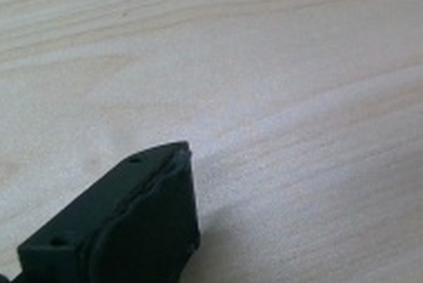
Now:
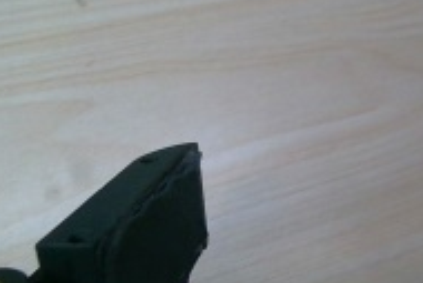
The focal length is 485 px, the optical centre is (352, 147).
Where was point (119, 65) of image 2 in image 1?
[159, 13]
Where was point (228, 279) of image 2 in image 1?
[308, 261]
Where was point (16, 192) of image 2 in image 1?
[51, 164]
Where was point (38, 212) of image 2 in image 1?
[77, 187]
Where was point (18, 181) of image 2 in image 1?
[53, 151]
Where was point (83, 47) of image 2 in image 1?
out of view
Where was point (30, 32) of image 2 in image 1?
out of view
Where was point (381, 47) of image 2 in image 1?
out of view
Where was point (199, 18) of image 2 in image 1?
out of view
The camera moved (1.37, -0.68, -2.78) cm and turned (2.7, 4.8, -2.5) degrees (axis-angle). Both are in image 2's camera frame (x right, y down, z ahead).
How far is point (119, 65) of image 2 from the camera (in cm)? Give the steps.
Match in image 1: (159, 13)
Lens distortion: small
Without the rotation = (159, 13) rotated by (-2.7, -4.8, 2.5) degrees = (119, 23)
Parallax in y = 23 - 65 = -42 px
Pixels from centre = 23 - 147 = -124 px
Depth = (focal length * move down - pixels from centre * move ahead) / parallax = (485 * (-0.68) - (-124) * (-2.78)) / (-42) = (-329.8 - 344.72) / (-42) = -674.52 / (-42) = 16.1 cm
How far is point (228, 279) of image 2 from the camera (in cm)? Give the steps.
Match in image 1: (308, 261)
Lens distortion: small
Without the rotation = (308, 261) rotated by (-2.7, -4.8, 2.5) degrees = (260, 284)
Parallax in x = 260 - 228 = 32 px
Pixels from centre = 260 - 352 = -92 px
Depth = (focal length * move right - pixels from centre * move ahead) / parallax = (485 * 1.37 - (-92) * (-2.78)) / 32 = (664.45 - 255.76) / 32 = 408.69 / 32 = 12.8 cm
